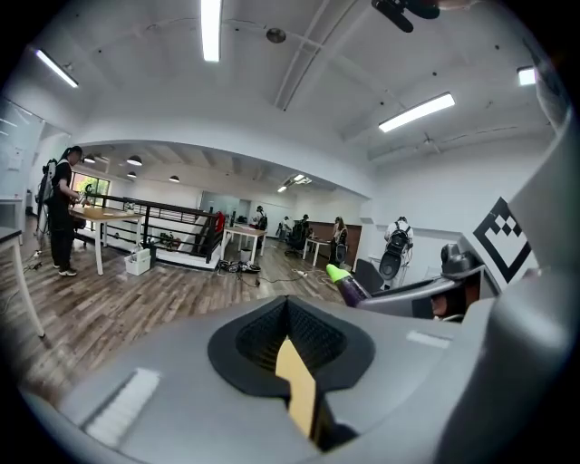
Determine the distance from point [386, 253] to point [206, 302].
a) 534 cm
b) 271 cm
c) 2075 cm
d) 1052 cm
b) 271 cm
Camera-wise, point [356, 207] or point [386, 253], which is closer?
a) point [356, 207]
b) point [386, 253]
b) point [386, 253]
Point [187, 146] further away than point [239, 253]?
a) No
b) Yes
a) No
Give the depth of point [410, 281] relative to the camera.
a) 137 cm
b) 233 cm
b) 233 cm
